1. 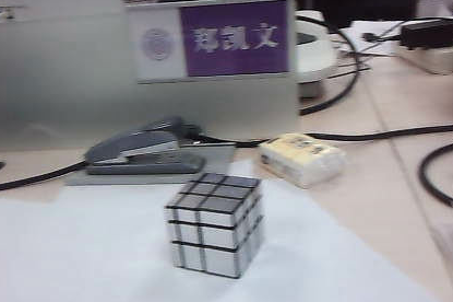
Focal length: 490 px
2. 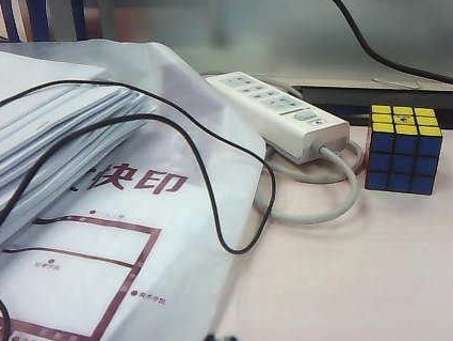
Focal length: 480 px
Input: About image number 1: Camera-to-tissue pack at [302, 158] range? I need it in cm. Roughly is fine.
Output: Close to 50 centimeters.
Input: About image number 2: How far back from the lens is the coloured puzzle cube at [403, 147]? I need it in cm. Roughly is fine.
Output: 41 centimeters, roughly.
